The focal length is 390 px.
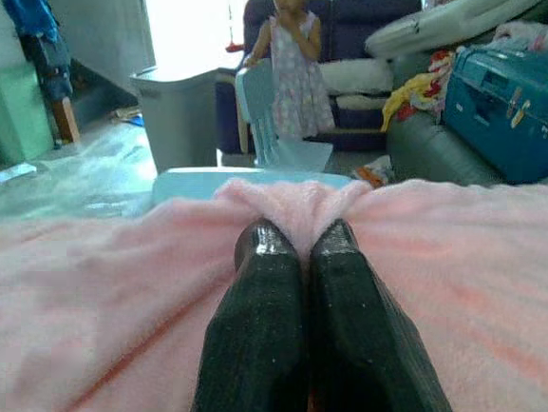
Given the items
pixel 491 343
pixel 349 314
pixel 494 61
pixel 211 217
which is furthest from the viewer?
pixel 494 61

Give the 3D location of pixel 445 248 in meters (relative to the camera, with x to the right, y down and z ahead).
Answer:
(0.051, 0.013, 0.117)

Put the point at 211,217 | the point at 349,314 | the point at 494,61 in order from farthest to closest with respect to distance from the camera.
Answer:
the point at 494,61 → the point at 211,217 → the point at 349,314

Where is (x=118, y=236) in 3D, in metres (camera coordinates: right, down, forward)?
(-0.050, 0.010, 0.124)

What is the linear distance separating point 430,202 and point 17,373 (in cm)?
12.9

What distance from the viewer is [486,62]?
45.57 inches

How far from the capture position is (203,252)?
0.11m

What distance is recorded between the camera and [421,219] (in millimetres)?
125

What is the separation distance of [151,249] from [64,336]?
0.103 ft

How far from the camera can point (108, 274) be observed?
11.2 centimetres

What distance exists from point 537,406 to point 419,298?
0.03 metres

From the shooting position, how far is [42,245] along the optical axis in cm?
15.4

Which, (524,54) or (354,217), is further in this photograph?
(524,54)

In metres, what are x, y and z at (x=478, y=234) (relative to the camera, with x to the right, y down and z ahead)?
(0.065, 0.009, 0.125)

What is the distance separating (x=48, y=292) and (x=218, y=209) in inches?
2.26

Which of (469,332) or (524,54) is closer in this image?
(469,332)

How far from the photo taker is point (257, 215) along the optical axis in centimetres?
10.3

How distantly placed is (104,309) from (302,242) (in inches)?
2.26

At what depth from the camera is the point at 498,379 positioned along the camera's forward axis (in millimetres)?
85

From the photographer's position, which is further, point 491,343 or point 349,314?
point 491,343

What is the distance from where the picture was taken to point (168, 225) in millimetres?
119

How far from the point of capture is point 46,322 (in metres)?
0.10

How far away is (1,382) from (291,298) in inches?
3.10
